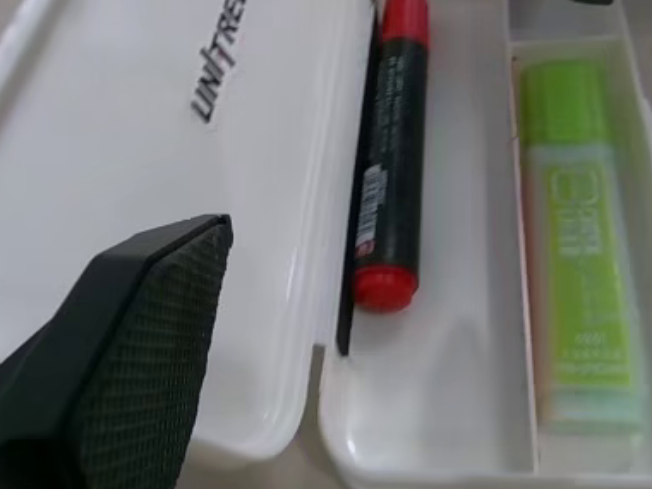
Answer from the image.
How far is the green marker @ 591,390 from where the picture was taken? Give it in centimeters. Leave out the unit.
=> 15.9
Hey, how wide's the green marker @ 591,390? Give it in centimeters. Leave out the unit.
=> 2.6
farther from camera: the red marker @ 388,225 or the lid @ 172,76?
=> red marker
